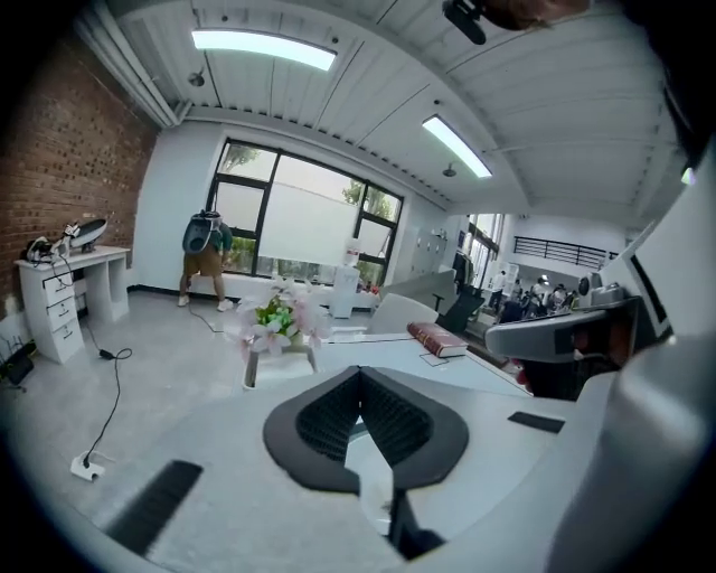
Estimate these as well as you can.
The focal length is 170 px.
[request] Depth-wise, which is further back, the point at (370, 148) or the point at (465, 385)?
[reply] the point at (370, 148)
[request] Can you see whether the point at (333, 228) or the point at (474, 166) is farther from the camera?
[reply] the point at (333, 228)
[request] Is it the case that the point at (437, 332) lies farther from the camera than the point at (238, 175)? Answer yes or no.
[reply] no
